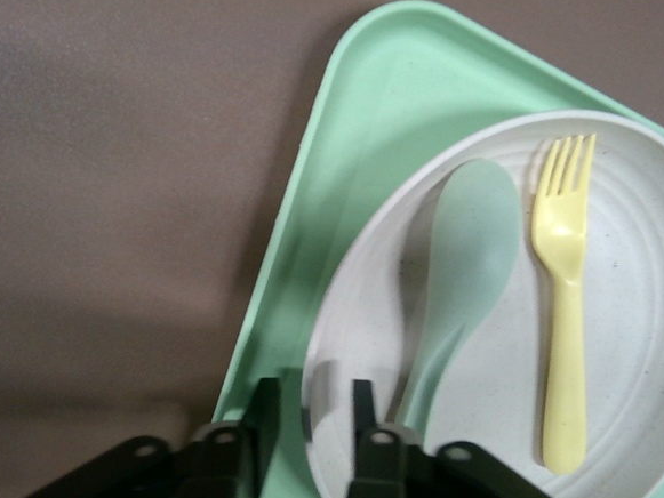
The plate located at (649, 354) and the tray located at (374, 123) differ in depth, and the closer of them is the tray.
From the viewpoint of this photo, the fork located at (564, 319) is 174 mm away.
Relative to the camera, point (232, 134) sits at a depth of 151 mm.
Of point (628, 290) and point (350, 302), nearest the camera position is point (350, 302).
Point (273, 49) lies at roughly 150 mm from the camera.
Of point (332, 305) and point (588, 265), the camera is closer to point (332, 305).
Point (55, 355) has a depth from the camera of 149 mm.
